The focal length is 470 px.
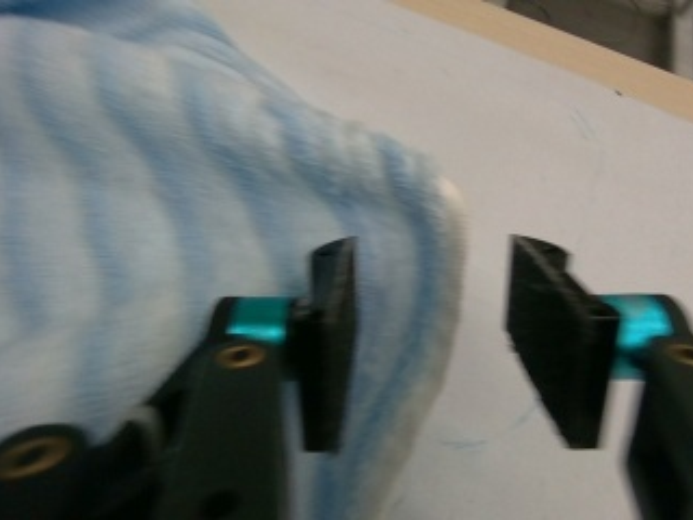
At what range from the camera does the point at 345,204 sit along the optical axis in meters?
0.173

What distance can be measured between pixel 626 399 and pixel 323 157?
13.0 centimetres

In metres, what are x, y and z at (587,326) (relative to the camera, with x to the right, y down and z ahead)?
(0.036, 0.010, 0.068)

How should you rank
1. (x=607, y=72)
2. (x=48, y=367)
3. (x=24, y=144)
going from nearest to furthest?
(x=48, y=367) < (x=24, y=144) < (x=607, y=72)

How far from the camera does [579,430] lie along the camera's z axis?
2.84 inches

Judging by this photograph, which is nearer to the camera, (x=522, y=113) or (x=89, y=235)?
(x=89, y=235)

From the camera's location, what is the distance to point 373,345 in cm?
14.0

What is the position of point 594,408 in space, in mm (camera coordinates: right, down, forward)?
(39, 23, 71)

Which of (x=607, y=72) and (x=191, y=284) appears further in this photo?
(x=607, y=72)

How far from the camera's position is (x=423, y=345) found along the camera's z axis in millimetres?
144

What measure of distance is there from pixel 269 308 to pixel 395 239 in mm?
87

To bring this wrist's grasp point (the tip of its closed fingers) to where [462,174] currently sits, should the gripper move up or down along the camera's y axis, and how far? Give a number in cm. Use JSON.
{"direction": "up", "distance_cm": 4.2}

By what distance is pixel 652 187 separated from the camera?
0.196 metres

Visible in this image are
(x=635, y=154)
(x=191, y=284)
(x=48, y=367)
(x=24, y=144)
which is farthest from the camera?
(x=635, y=154)

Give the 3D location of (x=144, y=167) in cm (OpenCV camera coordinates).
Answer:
(-7.4, -3.4, 18.0)

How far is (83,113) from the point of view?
0.183 metres

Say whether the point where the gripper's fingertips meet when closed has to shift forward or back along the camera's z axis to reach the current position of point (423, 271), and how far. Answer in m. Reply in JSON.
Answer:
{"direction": "forward", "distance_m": 0.049}

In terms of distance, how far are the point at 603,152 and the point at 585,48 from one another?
8.7 cm

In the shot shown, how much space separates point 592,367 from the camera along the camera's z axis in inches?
2.70

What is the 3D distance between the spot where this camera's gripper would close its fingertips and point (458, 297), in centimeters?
5.3

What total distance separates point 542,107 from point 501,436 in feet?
0.516

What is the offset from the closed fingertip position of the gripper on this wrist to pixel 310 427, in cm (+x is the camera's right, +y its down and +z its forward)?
(-2.4, 2.2, -3.1)

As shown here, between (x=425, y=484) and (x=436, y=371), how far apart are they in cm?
3.1

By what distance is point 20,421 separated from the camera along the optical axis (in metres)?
0.112

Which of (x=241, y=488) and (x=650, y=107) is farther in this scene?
(x=650, y=107)

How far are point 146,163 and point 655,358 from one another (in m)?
0.174

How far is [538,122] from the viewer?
0.697 ft
